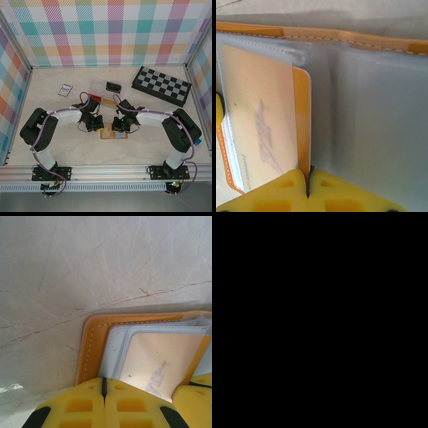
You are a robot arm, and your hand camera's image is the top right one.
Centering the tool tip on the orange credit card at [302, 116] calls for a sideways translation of 0.2cm left.
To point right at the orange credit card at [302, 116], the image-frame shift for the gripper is up.
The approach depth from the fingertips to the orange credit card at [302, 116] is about 0.8cm.
